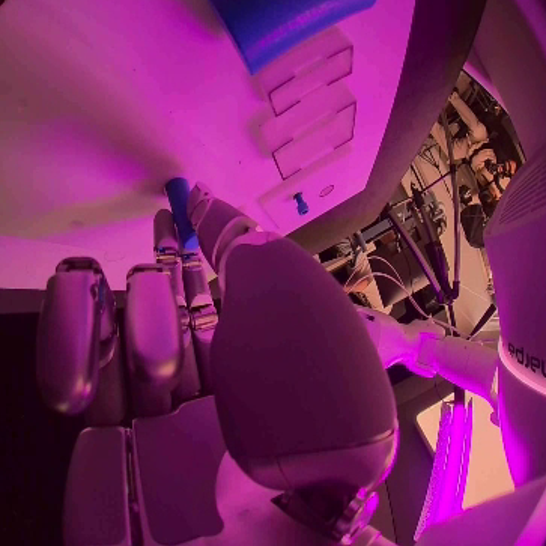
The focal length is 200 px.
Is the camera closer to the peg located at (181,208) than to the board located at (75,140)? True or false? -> False
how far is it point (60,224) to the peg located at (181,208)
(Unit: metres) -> 0.099 m
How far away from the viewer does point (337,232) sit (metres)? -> Approximately 0.558 m.
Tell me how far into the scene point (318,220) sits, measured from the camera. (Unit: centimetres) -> 38.3 cm.
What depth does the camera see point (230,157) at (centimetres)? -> The depth is 14.1 cm.
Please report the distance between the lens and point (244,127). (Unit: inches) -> I'd estimate 4.8 in.
